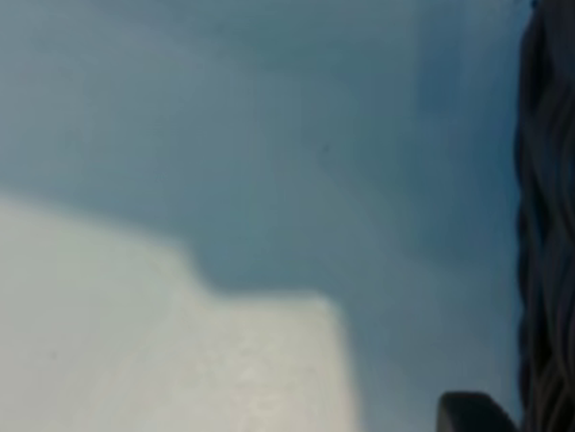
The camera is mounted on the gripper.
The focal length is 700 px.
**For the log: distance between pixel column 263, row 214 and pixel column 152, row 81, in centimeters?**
2.5 cm

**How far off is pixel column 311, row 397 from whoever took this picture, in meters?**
0.115 m

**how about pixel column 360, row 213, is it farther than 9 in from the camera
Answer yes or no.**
No

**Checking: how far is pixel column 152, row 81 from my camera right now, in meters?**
0.099 m

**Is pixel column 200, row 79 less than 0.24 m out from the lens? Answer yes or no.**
Yes

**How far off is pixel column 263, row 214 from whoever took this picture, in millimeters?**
105 mm

